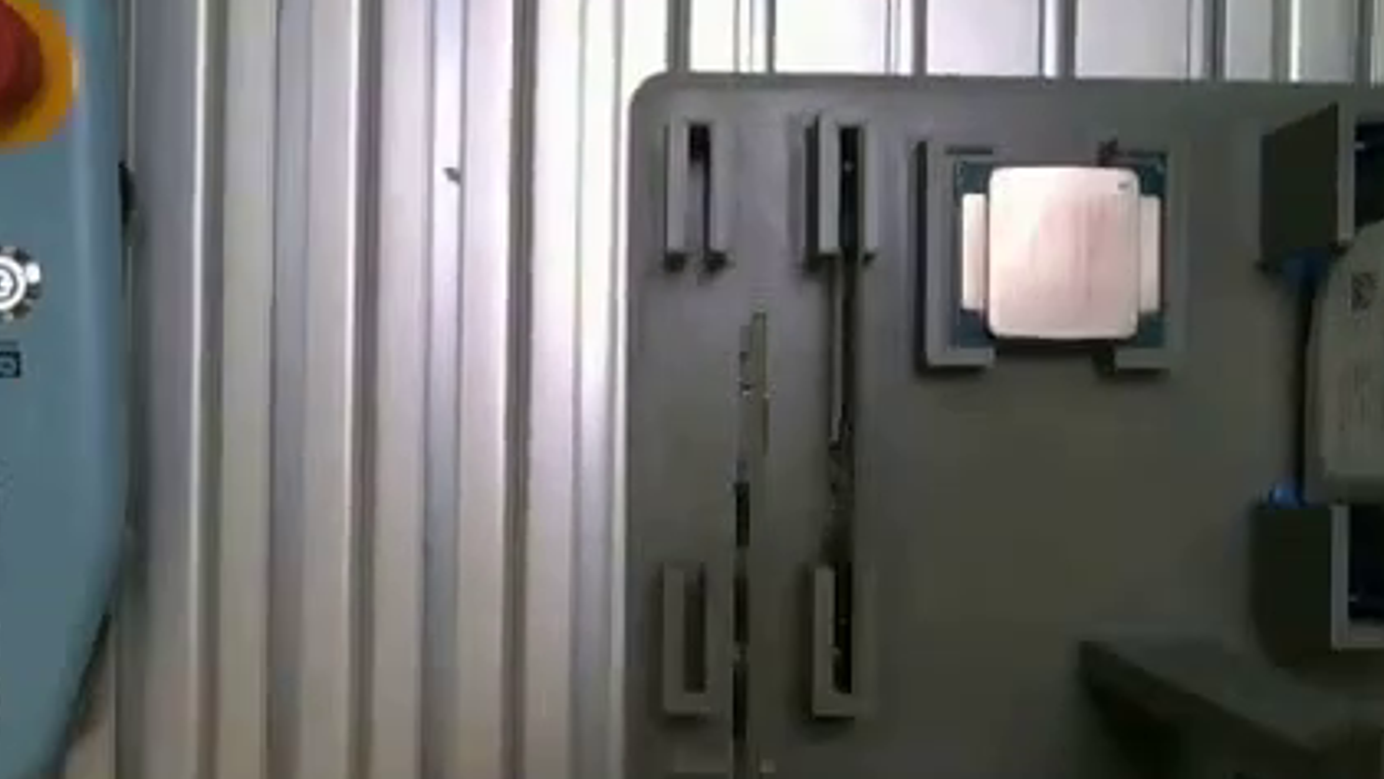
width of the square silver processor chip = 4.9 cm
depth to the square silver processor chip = 31.4 cm
